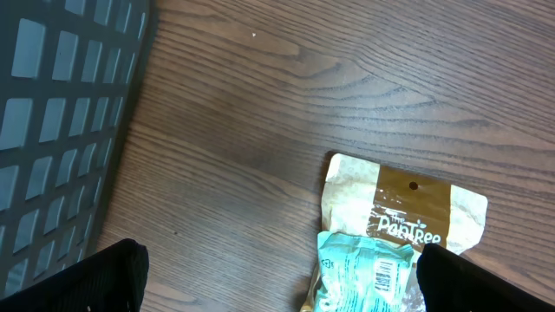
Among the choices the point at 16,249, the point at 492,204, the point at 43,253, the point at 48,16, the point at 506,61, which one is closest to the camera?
the point at 48,16

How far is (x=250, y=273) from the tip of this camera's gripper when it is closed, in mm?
223

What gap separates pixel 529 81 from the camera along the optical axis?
24.8cm

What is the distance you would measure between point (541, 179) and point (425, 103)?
0.436 feet

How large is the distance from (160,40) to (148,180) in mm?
138

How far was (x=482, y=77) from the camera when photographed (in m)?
0.25

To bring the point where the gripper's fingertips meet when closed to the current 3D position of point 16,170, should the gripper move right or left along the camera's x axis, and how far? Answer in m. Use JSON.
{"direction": "left", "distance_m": 0.137}

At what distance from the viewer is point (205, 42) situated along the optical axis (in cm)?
26.1

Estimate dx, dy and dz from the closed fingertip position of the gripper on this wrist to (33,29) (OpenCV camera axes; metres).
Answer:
(-0.113, -0.093, 0.034)

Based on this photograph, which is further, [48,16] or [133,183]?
[133,183]

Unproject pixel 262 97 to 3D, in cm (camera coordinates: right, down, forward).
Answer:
(-1.6, -5.6, 26.6)

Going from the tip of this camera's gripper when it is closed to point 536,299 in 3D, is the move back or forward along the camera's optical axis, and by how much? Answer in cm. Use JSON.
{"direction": "back", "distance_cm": 3.5}

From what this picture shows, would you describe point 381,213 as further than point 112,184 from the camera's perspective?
No

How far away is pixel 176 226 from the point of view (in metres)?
0.29

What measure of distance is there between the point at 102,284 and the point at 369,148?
238 millimetres

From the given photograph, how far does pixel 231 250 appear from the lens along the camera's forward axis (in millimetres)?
294

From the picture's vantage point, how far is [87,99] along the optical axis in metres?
0.19

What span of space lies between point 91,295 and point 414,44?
28.0cm

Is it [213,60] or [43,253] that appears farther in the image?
[213,60]

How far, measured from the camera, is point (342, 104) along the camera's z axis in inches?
10.31

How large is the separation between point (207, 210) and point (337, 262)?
13.7 centimetres

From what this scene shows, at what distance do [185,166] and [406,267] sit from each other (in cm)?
22.0

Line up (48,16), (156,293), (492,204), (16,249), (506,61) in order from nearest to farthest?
1. (48,16)
2. (16,249)
3. (506,61)
4. (492,204)
5. (156,293)

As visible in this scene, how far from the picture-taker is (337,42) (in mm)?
253

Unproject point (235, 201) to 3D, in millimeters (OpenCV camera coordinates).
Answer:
(-44, 45, 285)

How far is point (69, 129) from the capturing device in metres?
0.18

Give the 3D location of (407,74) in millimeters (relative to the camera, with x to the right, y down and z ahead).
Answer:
(116, -75, 254)
